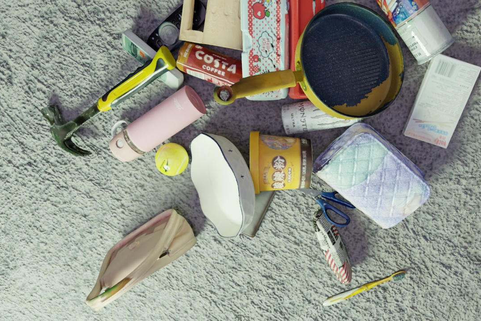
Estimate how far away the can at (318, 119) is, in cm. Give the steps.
Opposite edges: (284, 130), (361, 119)
Real span: about 14.5 cm
Span in pixels = sqrt((361 - 284)^2 + (130 - 119)^2) = 78 px
Focal length: about 410 px
Distance from the camera = focal length * real span / span in pixels = 410 * 14.5 / 78 = 76.2 cm
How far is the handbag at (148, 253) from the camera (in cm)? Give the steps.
Opposite edges: (86, 300), (192, 229)
Real span: about 24.7 cm
Span in pixels = sqrt((192 - 86)^2 + (300 - 229)^2) = 128 px
Distance from the camera = focal length * real span / span in pixels = 410 * 24.7 / 128 = 79.1 cm
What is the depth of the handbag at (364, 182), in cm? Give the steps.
Opposite edges: (333, 141), (414, 211)
Real span: about 20.1 cm
Span in pixels = sqrt((414 - 333)^2 + (211 - 141)^2) = 107 px
Distance from the camera = focal length * real span / span in pixels = 410 * 20.1 / 107 = 77.0 cm
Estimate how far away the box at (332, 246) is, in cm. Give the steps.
Opposite edges: (316, 210), (348, 283)
Real span: about 16.1 cm
Span in pixels = sqrt((348 - 316)^2 + (283 - 210)^2) = 80 px
Distance from the camera = focal length * real span / span in pixels = 410 * 16.1 / 80 = 82.5 cm
